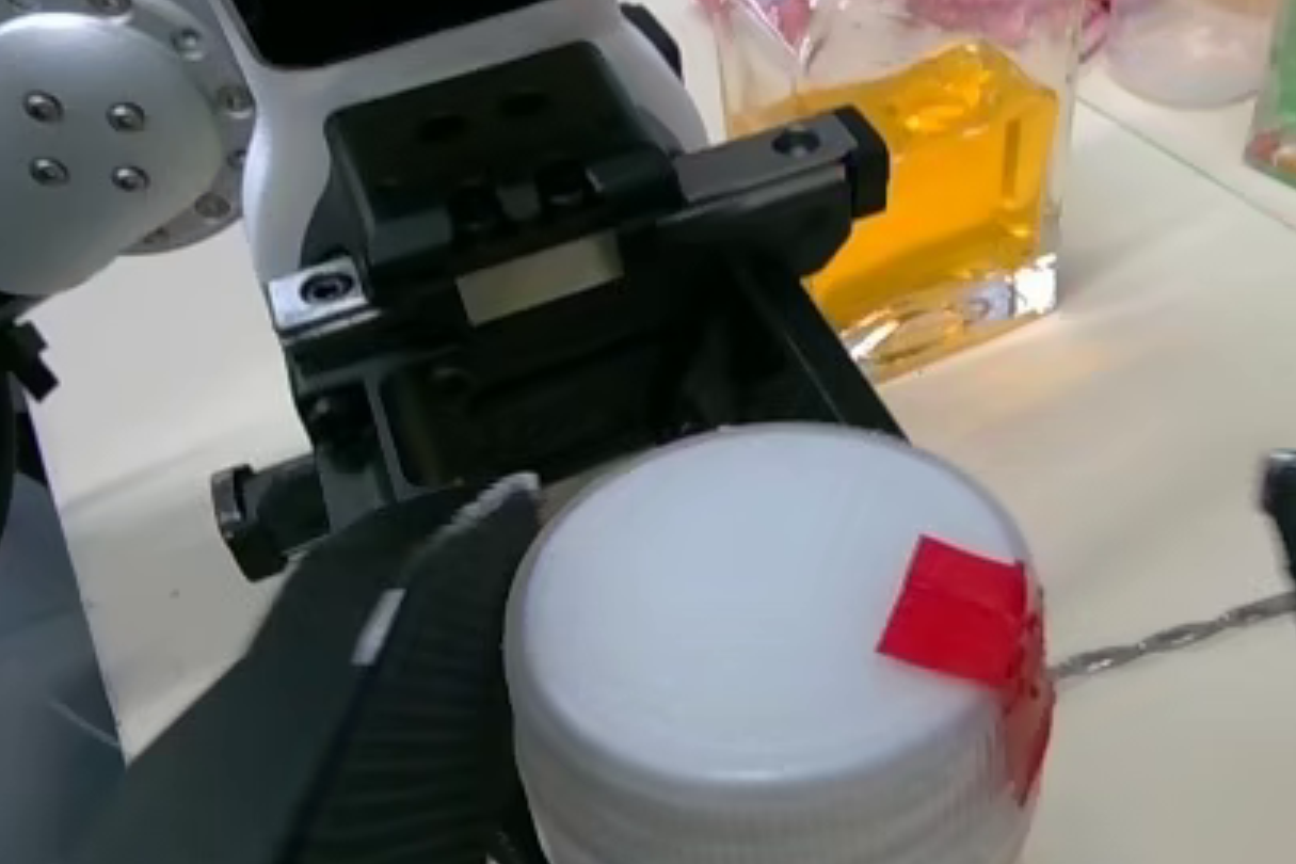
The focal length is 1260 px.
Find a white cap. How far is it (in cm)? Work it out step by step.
Position in the image: (772, 804)
Endpoints: (512, 702), (1002, 708)
Size in the image = √((1002 - 512)² + (708 - 702)²) = 490 px
Physical size ≈ 3.3 cm
Depth = focal length · physical size / size in the image = 1260 · 3.3 / 490 = 8.5 cm
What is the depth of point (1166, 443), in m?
0.364
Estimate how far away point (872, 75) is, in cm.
33.3
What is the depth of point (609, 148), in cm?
14.7
